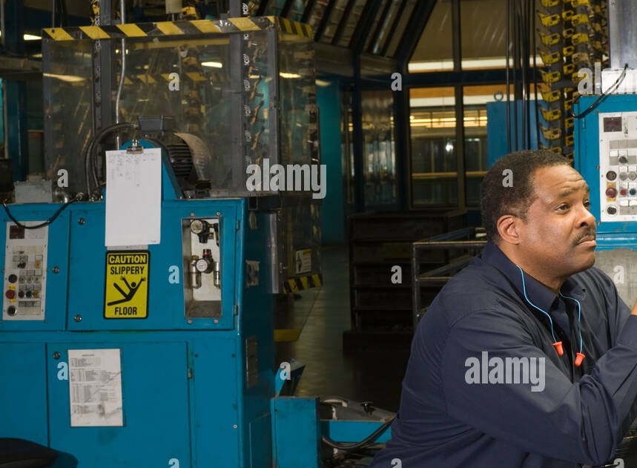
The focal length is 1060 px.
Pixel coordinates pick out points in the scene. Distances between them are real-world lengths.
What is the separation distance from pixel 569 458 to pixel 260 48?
4.23 meters

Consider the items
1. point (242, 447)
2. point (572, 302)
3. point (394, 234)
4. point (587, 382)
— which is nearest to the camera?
point (587, 382)

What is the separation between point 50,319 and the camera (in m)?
4.66

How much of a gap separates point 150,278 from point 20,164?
9.93m

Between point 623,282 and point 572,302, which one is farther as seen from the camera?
point 623,282

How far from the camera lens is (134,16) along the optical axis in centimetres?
1347

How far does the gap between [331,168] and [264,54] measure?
16367 mm

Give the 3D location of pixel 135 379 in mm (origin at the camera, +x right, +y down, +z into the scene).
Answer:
(-791, 627, 4569)

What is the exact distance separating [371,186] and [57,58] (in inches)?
691

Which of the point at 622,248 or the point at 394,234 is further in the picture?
the point at 394,234

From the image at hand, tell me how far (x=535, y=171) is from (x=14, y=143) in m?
12.2

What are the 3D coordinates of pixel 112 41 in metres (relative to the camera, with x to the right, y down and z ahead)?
(-1.19, -1.11, 6.07)

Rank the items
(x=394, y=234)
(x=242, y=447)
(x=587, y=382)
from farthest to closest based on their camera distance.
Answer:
1. (x=394, y=234)
2. (x=242, y=447)
3. (x=587, y=382)

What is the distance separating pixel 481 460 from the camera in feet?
7.84

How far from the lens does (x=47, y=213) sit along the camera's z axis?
474cm

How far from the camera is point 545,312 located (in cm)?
256

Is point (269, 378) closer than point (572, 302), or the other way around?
point (572, 302)

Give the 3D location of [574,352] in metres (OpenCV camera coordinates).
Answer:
(0.62, 0.29, 2.60)

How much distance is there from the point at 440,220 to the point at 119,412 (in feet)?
22.4

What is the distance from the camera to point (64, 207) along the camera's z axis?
4708mm

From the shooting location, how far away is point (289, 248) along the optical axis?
19.6ft

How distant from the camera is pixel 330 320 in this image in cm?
1232

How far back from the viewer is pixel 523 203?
2574 millimetres
